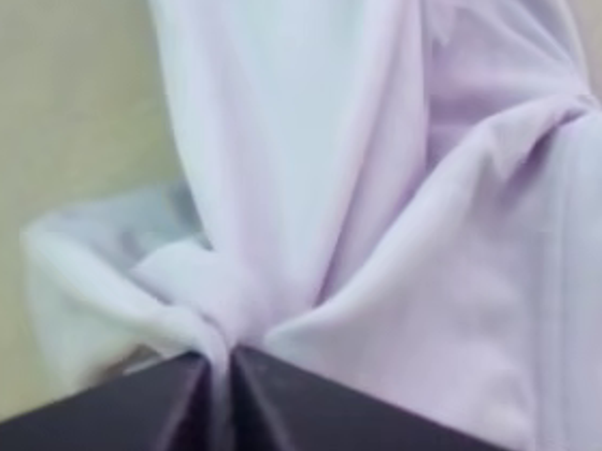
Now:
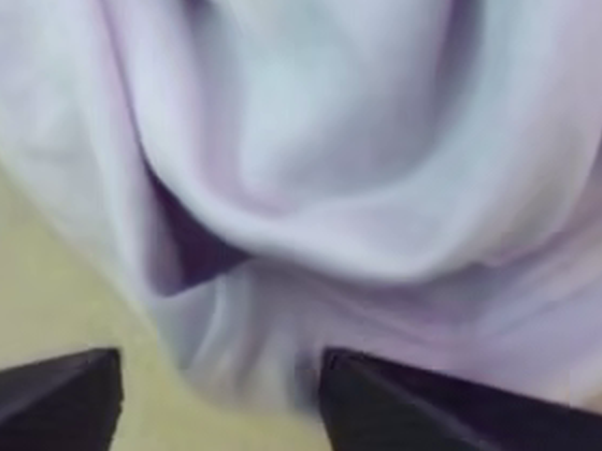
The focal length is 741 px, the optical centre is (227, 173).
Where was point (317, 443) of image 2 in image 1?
out of view
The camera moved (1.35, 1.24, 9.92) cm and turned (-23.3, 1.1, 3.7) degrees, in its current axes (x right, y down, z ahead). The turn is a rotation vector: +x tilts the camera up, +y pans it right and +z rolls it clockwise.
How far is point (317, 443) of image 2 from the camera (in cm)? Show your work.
Same point in image 1: out of view, so can't triangulate
Depth by eye ≈ 17.6 cm
